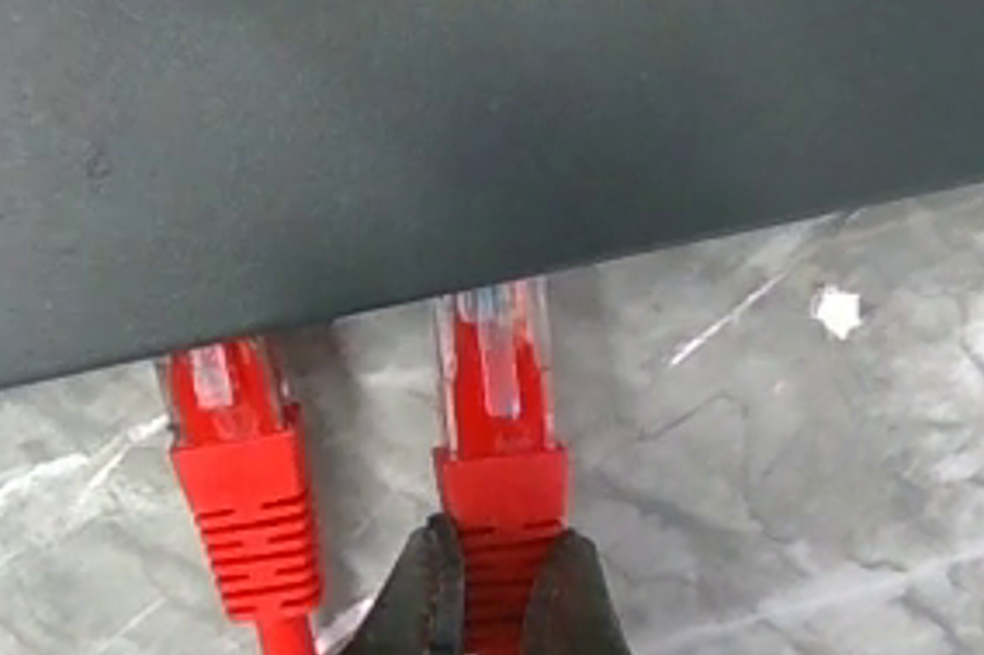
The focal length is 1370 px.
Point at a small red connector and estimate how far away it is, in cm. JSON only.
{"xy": [237, 424], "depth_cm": 13.8}
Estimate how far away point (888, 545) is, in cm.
17.1
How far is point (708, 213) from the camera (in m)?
0.130
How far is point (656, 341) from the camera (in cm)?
16.1
